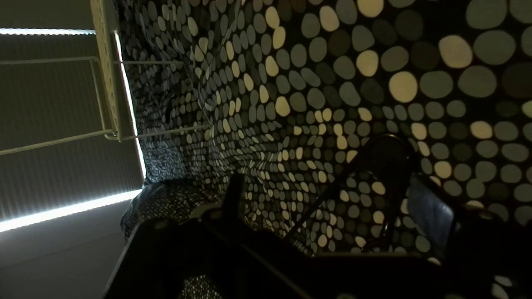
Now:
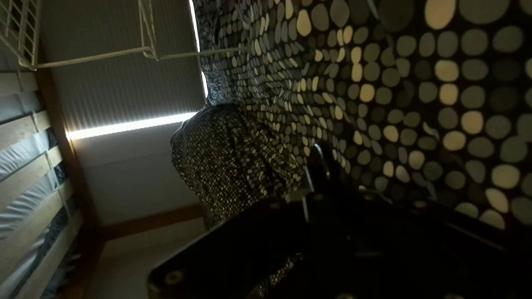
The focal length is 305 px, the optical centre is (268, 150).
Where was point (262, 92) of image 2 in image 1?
[227, 165]
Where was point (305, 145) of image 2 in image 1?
[283, 209]
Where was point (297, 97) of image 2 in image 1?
[277, 166]
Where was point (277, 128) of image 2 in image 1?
[249, 197]
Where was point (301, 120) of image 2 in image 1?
[278, 186]
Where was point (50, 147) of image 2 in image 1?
out of view
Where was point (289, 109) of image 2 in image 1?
[266, 177]
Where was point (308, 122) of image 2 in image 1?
[287, 188]
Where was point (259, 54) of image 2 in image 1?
[228, 131]
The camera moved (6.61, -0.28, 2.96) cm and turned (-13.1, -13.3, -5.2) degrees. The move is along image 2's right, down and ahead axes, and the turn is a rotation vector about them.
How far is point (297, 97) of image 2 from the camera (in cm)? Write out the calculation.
Match in image 1: (277, 166)
Lens distortion: small
With the camera's turn undone = (277, 166) rotated by (13.1, 13.3, 5.2) degrees = (352, 99)
Shift in x = 352 − 297 = 55 px
Pixels from centre = 352 − 268 = 84 px
Depth = (focal length × move right − pixels from centre × move ahead) ÷ shift = (305 × 6.61 − 84 × 2.96) ÷ 55 = (2016.05 − 248.64) ÷ 55 = 1767.41 ÷ 55 = 32.1 cm
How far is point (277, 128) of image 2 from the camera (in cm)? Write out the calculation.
Match in image 1: (249, 197)
Lens distortion: small
With the camera's turn undone = (249, 197) rotated by (13.1, 13.3, 5.2) degrees = (319, 128)
Shift in x = 319 − 277 = 42 px
Pixels from centre = 319 − 268 = 51 px
Depth = (focal length × move right − pixels from centre × move ahead) ÷ shift = (305 × 6.61 − 51 × 2.96) ÷ 42 = (2016.05 − 150.96) ÷ 42 = 1865.09 ÷ 42 = 44.4 cm
